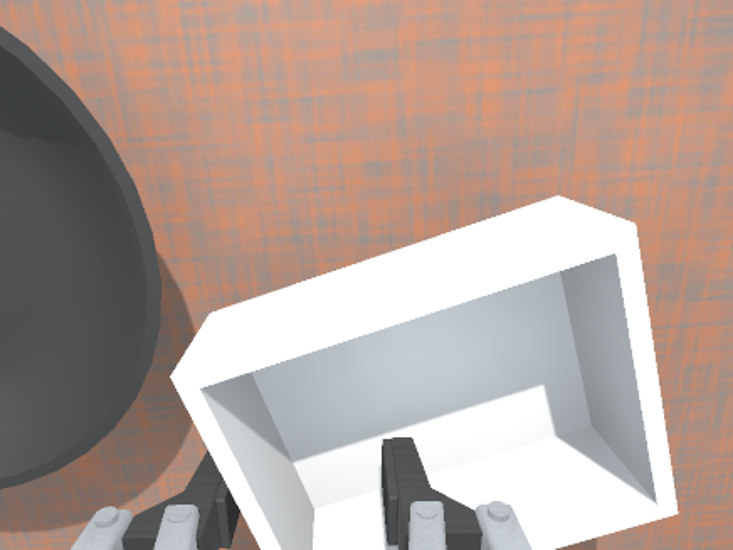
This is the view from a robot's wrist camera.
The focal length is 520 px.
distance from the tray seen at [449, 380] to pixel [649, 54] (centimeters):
9
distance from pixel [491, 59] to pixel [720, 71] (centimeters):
5
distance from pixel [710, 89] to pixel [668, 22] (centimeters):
2
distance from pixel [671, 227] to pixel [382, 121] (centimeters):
8
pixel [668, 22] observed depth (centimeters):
12
